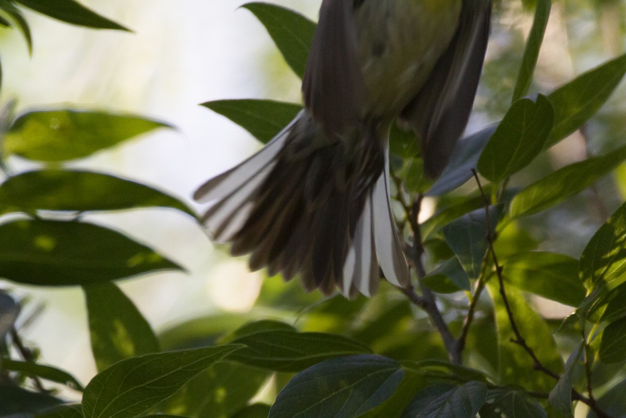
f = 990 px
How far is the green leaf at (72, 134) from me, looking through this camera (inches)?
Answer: 14.0 inches
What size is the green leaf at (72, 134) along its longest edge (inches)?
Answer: 2.4 inches
